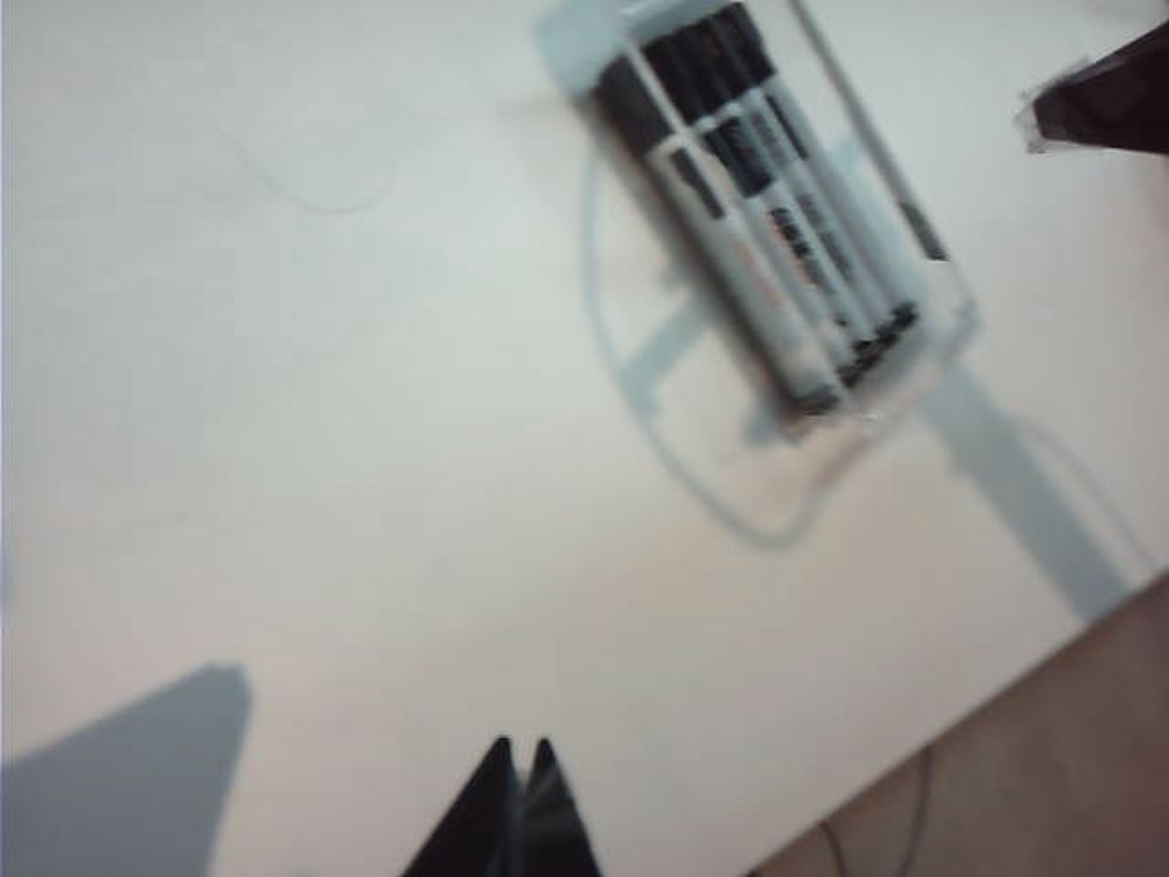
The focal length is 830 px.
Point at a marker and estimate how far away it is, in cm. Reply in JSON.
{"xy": [757, 291], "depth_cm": 29.4}
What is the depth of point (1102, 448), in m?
0.438
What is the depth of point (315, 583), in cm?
20.5
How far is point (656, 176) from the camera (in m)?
0.293
